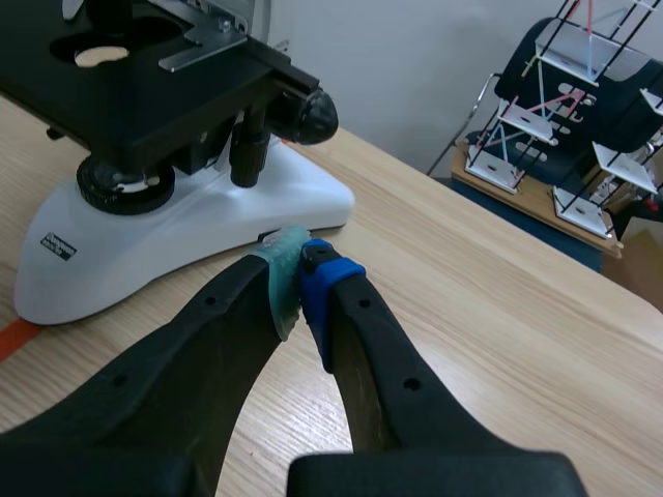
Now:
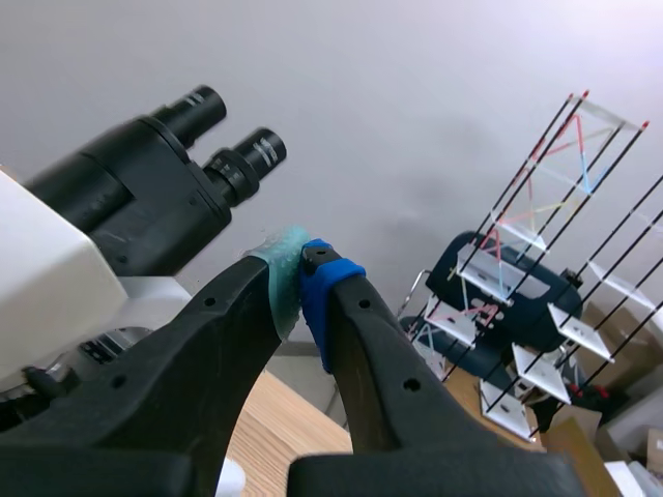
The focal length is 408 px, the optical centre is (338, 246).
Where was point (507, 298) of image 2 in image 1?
[594, 81]
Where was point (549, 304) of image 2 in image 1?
[642, 90]
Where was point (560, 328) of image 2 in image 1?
[656, 109]
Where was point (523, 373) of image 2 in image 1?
[606, 166]
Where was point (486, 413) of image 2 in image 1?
[560, 214]
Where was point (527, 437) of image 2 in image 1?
[604, 234]
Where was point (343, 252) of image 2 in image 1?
[401, 67]
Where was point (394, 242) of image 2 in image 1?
[457, 50]
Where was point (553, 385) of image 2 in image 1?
[639, 178]
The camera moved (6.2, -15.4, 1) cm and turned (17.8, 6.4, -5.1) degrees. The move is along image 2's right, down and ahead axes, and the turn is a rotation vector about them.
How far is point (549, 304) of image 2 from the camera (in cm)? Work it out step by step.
Match in image 1: (642, 90)
Lens distortion: too large to triangulate
Estimated depth ≈ 111.7 cm
